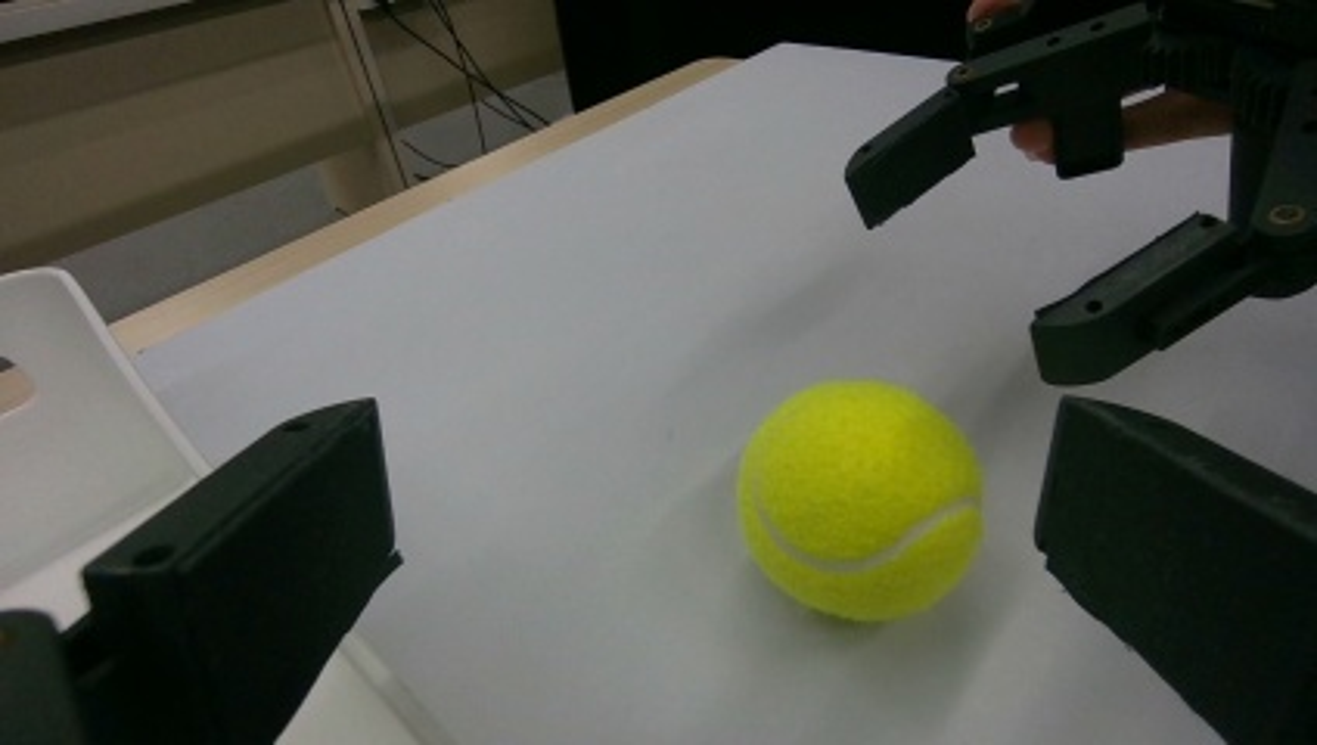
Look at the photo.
[INFO] gripper opening for the ball: 6.2 centimetres
